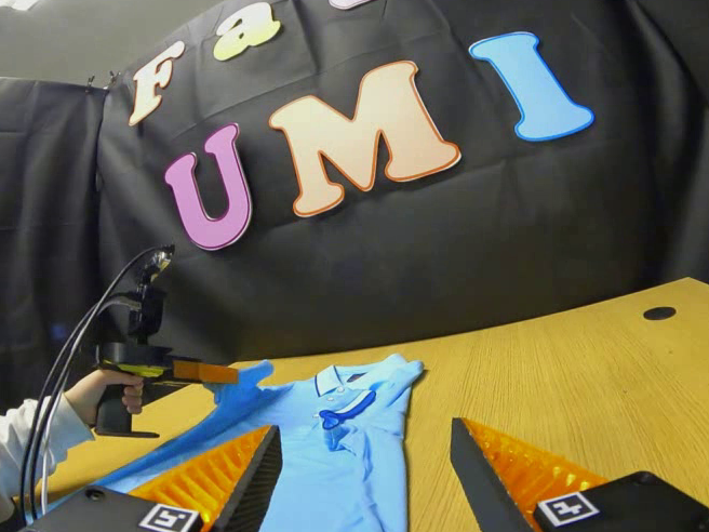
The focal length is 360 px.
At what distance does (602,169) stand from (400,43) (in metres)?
0.536

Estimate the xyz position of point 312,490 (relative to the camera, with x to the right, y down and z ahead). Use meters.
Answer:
(-0.040, 0.236, 0.256)

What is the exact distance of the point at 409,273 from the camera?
67.6 cm

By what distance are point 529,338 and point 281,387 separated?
0.427 m

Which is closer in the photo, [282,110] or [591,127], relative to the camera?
[591,127]

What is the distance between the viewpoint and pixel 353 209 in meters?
0.697

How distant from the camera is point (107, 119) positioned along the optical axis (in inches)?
37.47

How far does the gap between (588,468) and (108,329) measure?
127.5 cm

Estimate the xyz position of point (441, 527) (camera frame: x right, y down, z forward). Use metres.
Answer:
(0.060, 0.208, 0.169)

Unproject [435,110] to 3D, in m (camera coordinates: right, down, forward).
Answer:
(0.161, -0.358, 0.622)

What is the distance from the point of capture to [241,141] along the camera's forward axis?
771 millimetres

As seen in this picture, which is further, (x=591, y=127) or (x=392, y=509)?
(x=591, y=127)

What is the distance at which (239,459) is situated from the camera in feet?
0.353

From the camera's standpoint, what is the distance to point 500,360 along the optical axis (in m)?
0.444

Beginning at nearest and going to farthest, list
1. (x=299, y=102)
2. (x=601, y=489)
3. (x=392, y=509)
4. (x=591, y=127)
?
(x=601, y=489)
(x=392, y=509)
(x=591, y=127)
(x=299, y=102)

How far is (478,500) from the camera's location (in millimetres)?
89

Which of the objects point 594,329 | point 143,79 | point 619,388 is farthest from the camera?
point 143,79

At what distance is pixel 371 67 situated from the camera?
2.176 ft

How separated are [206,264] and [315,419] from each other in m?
0.574

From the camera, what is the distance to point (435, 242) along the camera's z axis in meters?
0.649

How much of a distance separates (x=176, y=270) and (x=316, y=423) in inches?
26.49

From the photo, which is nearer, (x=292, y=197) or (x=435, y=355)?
(x=435, y=355)

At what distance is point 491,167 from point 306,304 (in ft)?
1.675
